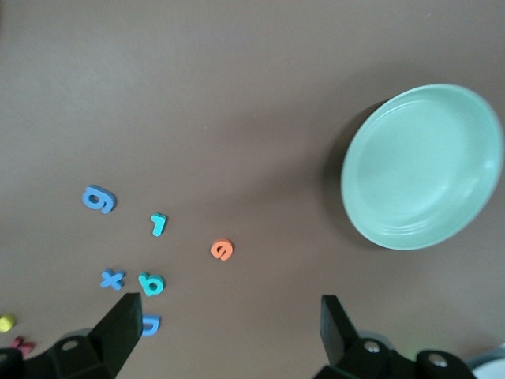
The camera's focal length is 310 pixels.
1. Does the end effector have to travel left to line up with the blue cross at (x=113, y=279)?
yes
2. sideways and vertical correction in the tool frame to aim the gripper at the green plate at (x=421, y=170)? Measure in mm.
Go 220 mm right and 60 mm up.
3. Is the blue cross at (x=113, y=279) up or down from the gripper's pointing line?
Shift down.
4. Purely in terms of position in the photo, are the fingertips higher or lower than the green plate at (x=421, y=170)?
In the photo, the fingertips appear lower than the green plate at (x=421, y=170).
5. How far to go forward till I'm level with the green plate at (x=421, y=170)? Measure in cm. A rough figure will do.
Roughly 22 cm.
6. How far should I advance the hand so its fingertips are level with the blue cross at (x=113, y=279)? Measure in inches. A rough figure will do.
About 8 in.
